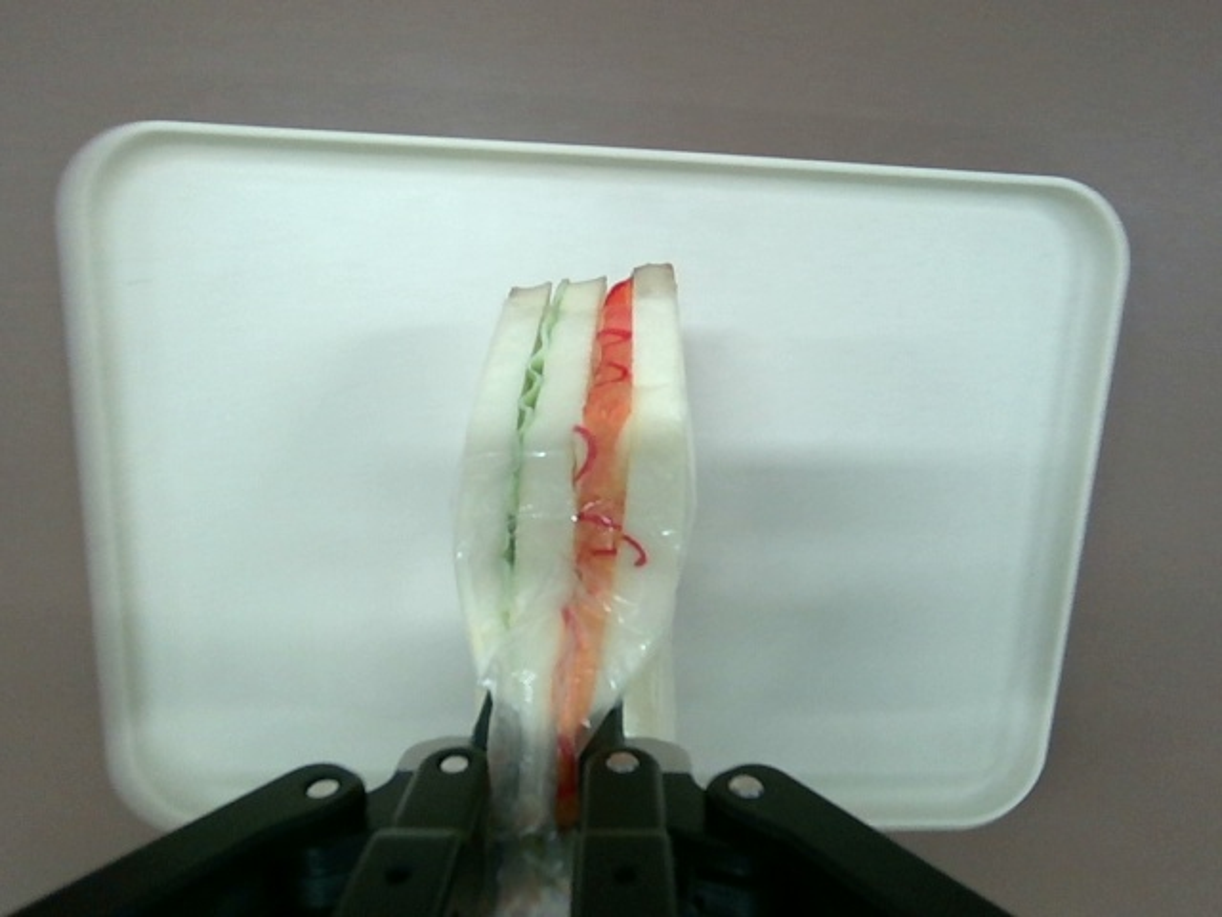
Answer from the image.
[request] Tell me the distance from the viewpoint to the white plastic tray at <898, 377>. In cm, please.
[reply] roughly 29.0cm
